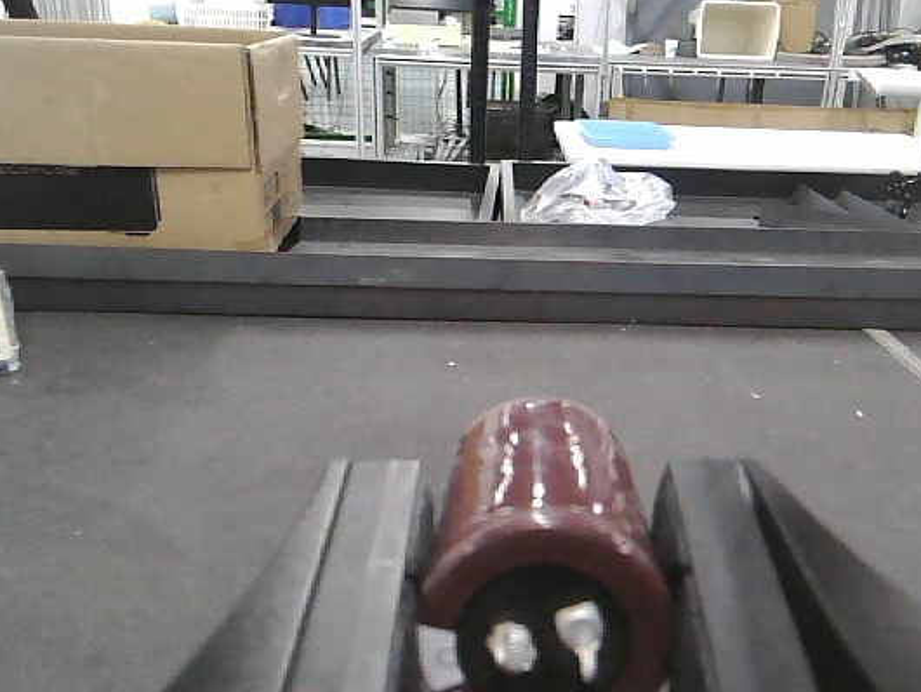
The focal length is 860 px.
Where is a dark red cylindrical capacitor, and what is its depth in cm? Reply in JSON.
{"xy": [543, 524], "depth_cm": 9.3}
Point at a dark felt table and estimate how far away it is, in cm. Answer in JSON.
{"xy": [195, 439], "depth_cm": 71.6}
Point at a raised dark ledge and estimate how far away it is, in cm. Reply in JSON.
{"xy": [543, 273], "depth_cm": 94.4}
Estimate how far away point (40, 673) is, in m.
0.485
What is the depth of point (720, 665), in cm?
7.8
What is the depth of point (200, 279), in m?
0.933
